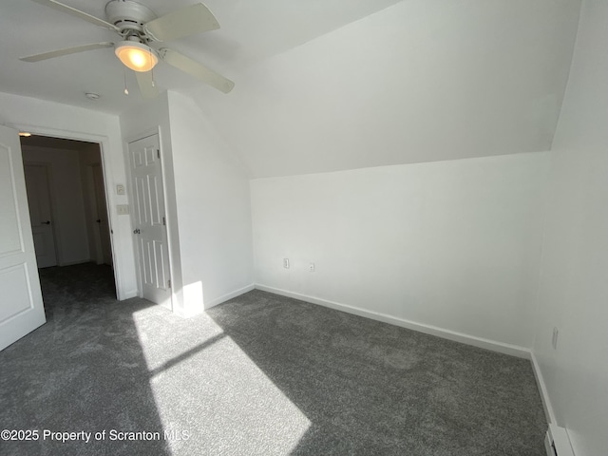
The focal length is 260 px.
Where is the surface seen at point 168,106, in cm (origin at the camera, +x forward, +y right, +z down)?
(266, -139, -124)

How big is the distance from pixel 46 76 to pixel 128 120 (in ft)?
3.09

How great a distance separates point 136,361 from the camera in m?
2.13

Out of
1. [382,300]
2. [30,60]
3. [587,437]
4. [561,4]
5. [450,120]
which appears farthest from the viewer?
[382,300]

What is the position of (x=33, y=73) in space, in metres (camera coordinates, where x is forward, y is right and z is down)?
(2.20, -2.30, -1.31)

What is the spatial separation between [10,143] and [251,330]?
2.99 meters

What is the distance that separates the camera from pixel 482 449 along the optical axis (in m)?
1.34

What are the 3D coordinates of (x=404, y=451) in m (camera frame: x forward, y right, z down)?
(1.34, 0.52, 1.16)

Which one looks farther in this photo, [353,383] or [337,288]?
[337,288]

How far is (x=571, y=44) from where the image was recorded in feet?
4.60

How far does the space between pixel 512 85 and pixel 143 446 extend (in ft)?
9.99

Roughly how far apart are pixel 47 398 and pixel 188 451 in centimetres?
119

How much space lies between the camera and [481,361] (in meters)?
2.05

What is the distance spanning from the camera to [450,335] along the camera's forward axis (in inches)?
93.2

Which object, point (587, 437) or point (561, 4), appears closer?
point (587, 437)

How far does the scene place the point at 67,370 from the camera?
2.05m

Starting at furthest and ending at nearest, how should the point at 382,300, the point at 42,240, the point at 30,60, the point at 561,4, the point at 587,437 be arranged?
the point at 42,240
the point at 382,300
the point at 30,60
the point at 561,4
the point at 587,437

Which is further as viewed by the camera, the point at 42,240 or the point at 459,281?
the point at 42,240

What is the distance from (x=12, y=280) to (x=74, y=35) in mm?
2345

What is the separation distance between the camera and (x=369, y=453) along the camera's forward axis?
1.33m

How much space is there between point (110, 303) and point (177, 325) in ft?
4.34

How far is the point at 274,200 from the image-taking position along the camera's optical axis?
3465 mm

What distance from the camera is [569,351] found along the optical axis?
1279mm
